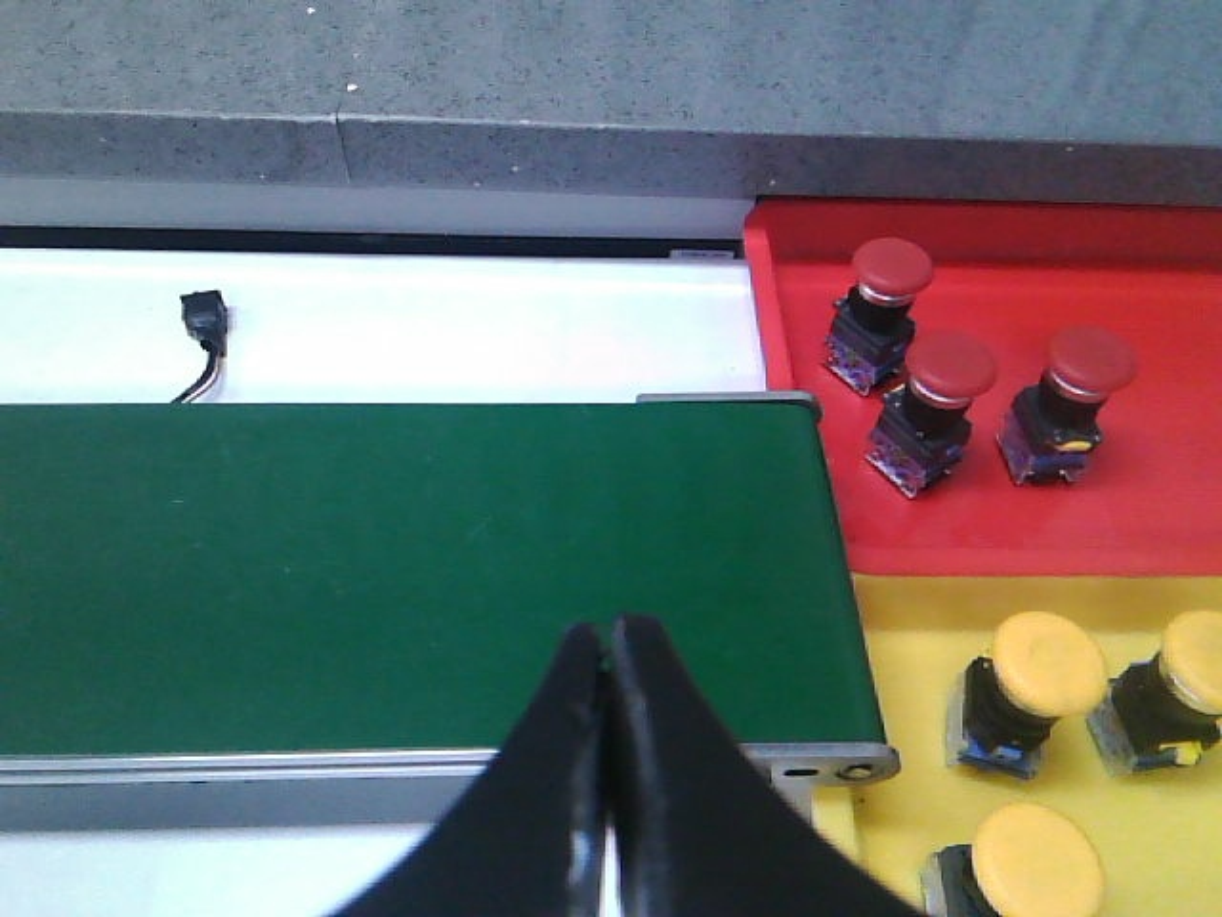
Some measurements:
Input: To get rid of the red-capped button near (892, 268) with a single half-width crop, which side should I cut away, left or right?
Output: right
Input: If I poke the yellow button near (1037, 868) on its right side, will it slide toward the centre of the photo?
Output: yes
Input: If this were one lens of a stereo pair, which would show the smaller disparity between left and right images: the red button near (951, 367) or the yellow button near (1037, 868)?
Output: the red button
